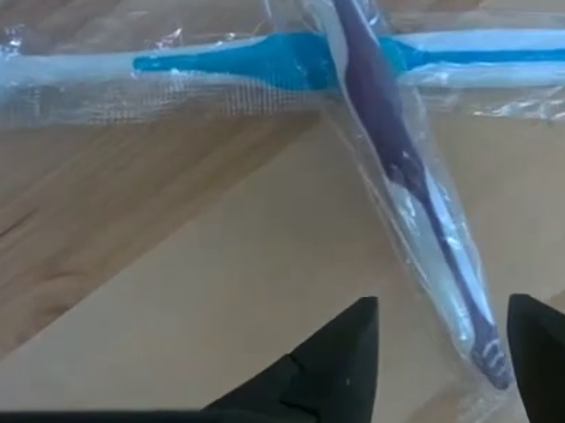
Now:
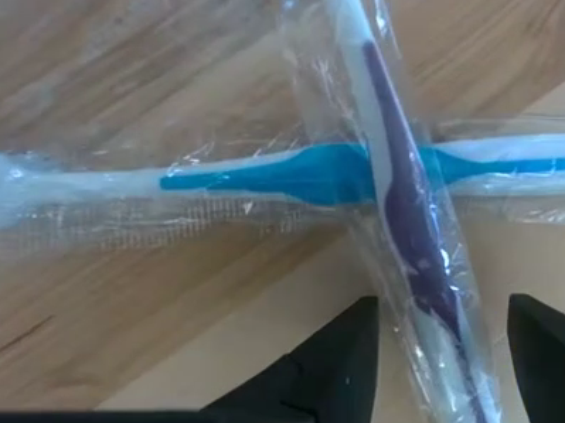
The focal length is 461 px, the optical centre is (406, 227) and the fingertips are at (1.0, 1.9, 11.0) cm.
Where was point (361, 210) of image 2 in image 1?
[331, 96]
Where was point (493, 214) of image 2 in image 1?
[448, 105]
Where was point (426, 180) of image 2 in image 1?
[386, 67]
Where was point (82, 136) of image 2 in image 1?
[53, 23]
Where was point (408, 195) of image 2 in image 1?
[369, 78]
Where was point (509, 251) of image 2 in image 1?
[464, 142]
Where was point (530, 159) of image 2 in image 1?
[480, 50]
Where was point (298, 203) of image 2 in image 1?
[268, 87]
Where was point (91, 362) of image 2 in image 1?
[78, 255]
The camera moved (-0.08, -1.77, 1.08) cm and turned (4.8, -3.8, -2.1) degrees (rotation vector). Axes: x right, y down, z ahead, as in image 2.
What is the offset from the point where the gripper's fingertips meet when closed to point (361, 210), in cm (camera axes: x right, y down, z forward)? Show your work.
In image 1: (331, 96)
Lens distortion: small
Without the rotation = (331, 96) rotated by (-4.8, 3.8, 2.1) degrees = (367, 136)
Shift in y = 136 - 210 = -74 px
Pixels from centre = 136 - 227 = -91 px
Depth = (focal length × move down - pixels from centre × move ahead) / shift = (461 × (-1.77) - (-91) × 1.08) / (-74) = (-815.97 - (-98.28)) / (-74) = -717.69 / (-74) = 9.7 cm
Right of the camera = (x - centre x) × depth / focal length = (361 - 406) × 9.7 / 461 = -0.9 cm
Down from the camera = (y - centre y) × depth / focal length = (210 - 227) × 9.7 / 461 = -0.4 cm
From the fingertips = (right, down, depth) - fingertips = (-0.9, -0.4, 9.7) - (1.0, 1.9, 11.0) = (-1.9, -2.3, -1.3) cm
If I closed now, would that point be between the fingertips? no
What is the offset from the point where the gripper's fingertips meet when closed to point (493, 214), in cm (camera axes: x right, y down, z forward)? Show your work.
In image 1: (448, 105)
Lens distortion: small
Without the rotation = (448, 105) rotated by (-4.8, 3.8, 2.1) degrees = (482, 147)
Shift in y = 147 - 214 = -67 px
Pixels from centre = 147 - 227 = -80 px
Depth = (focal length × move down - pixels from centre × move ahead) / shift = (461 × (-1.77) - (-80) × 1.08) / (-67) = (-815.97 - (-86.4)) / (-67) = -729.57 / (-67) = 10.9 cm
Right of the camera = (x - centre x) × depth / focal length = (493 - 406) × 10.9 / 461 = 2.1 cm
Down from the camera = (y - centre y) × depth / focal length = (214 - 227) × 10.9 / 461 = -0.3 cm
From the fingertips = (right, down, depth) - fingertips = (2.1, -0.3, 10.9) - (1.0, 1.9, 11.0) = (1.1, -2.2, -0.1) cm
If I closed now, would that point be between the fingertips? no
